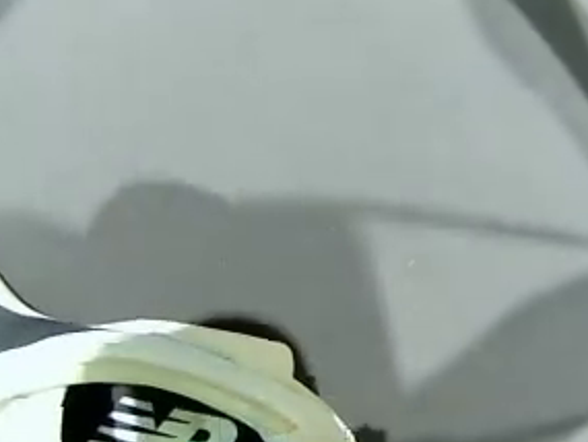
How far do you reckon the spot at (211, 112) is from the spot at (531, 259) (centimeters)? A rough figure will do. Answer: Looks like 20 centimeters.
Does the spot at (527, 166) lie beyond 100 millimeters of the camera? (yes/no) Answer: Yes.
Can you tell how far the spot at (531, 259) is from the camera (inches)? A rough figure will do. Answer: It's 9 inches away.
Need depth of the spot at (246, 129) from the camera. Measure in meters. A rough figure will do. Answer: 0.22 meters, roughly.
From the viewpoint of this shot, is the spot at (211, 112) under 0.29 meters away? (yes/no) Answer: Yes.
